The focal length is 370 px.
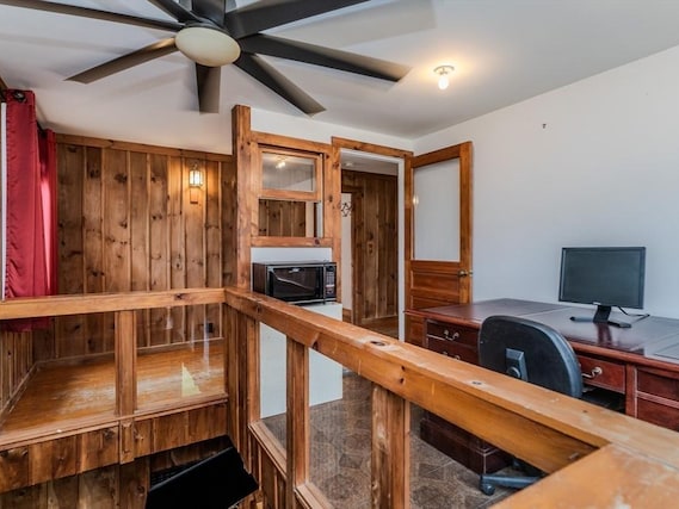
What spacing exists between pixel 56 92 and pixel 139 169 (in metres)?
1.34

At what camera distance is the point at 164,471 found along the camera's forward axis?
10.2 feet

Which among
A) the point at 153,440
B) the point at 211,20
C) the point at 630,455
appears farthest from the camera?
the point at 153,440

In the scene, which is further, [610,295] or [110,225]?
[110,225]

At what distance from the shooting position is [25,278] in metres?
2.58

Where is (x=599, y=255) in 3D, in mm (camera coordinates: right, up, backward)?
(1455, -7, -2078)

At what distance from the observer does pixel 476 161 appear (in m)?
3.27

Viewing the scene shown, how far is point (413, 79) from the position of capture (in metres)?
2.52

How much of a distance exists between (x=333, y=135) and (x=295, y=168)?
0.51 metres

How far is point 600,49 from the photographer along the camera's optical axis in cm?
215

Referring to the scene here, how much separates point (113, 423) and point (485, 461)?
2.26 metres

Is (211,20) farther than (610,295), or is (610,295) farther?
(610,295)

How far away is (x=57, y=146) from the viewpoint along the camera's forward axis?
3.70 m

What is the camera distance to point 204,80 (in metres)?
2.17

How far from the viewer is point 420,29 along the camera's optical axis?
76.0 inches

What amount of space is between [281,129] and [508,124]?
187 cm

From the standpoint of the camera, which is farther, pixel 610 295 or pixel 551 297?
pixel 551 297

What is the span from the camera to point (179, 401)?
2583 mm

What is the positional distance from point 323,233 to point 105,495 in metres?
2.71

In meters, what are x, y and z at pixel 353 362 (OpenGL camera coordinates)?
(0.04, -0.31, -1.07)

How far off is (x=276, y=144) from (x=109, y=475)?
116 inches

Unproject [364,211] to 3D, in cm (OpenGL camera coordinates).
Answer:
(40, 69, -599)

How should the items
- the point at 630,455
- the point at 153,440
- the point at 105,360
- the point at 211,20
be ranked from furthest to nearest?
the point at 105,360 → the point at 153,440 → the point at 211,20 → the point at 630,455
